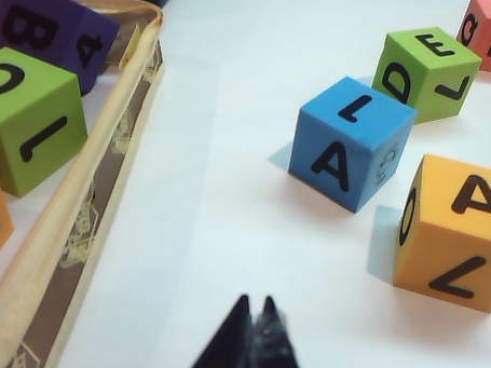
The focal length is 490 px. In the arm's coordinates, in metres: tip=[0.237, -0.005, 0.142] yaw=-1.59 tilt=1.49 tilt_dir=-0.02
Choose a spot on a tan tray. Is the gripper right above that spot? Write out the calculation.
Tan tray: pixel (110, 128)
Spot straight below the gripper: below the picture
Gap right in the picture ≈ -0.081 m
Gap up in the picture ≈ 0.141 m
Picture right, in the arm's axes = (cos(yaw), sin(yaw)) = (cos(-1.59), sin(-1.59)) = (-0.019, -1.000)
Picture up, in the arm's axes = (-sin(yaw), cos(yaw)) = (1.000, -0.019)
Move = gap right * picture right + gap up * picture up = -0.081 * (-0.019, -1.000) + 0.141 * (1.000, -0.019) = (0.143, 0.078) m
Target = tip + move = (0.237, -0.005) + (0.143, 0.078) = (0.380, 0.073) m
Distance to move = sqrt(0.143^2 + 0.078^2) = 0.163 m
Lined up (within 0.02 m)? 0.163 >= 0.02, so no
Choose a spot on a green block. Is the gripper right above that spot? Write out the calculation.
Green block: pixel (426, 72)
Spot straight below the gripper: below the picture
Gap right in the picture ≈ 0.097 m
Gap up in the picture ≈ 0.239 m
Picture right, in the arm's axes = (cos(yaw), sin(yaw)) = (cos(-1.59), sin(-1.59)) = (-0.019, -1.000)
Picture up, in the arm's axes = (-sin(yaw), cos(yaw)) = (1.000, -0.019)
Move = gap right * picture right + gap up * picture up = 0.097 * (-0.019, -1.000) + 0.239 * (1.000, -0.019) = (0.237, -0.102) m
Target = tip + move = (0.237, -0.005) + (0.237, -0.102) = (0.474, -0.107) m
Distance to move = sqrt(0.237^2 + (-0.102)^2) = 0.258 m
Lined up (within 0.02 m)? 0.258 >= 0.02, so no
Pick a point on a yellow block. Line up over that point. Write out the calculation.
Yellow block: pixel (461, 230)
Spot straight below the gripper: below the picture
Gap right in the picture ≈ 0.086 m
Gap up in the picture ≈ 0.098 m
Picture right, in the arm's axes = (cos(yaw), sin(yaw)) = (cos(-1.59), sin(-1.59)) = (-0.019, -1.000)
Picture up, in the arm's axes = (-sin(yaw), cos(yaw)) = (1.000, -0.019)
Move = gap right * picture right + gap up * picture up = 0.086 * (-0.019, -1.000) + 0.098 * (1.000, -0.019) = (0.096, -0.088) m
Target = tip + move = (0.237, -0.005) + (0.096, -0.088) = (0.333, -0.093) m
Distance to move = sqrt(0.096^2 + (-0.088)^2) = 0.130 m
Lined up before moving (within 0.02 m)? 0.130 >= 0.02, so no
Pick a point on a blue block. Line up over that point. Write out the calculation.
Blue block: pixel (350, 142)
Spot straight below the gripper: below the picture
Gap right in the picture ≈ 0.040 m
Gap up in the picture ≈ 0.154 m
Picture right, in the arm's axes = (cos(yaw), sin(yaw)) = (cos(-1.59), sin(-1.59)) = (-0.019, -1.000)
Picture up, in the arm's axes = (-sin(yaw), cos(yaw)) = (1.000, -0.019)
Move = gap right * picture right + gap up * picture up = 0.040 * (-0.019, -1.000) + 0.154 * (1.000, -0.019) = (0.153, -0.043) m
Target = tip + move = (0.237, -0.005) + (0.153, -0.043) = (0.390, -0.048) m
Distance to move = sqrt(0.153^2 + (-0.043)^2) = 0.159 m
Lined up before moving (within 0.02 m)? 0.159 >= 0.02, so no
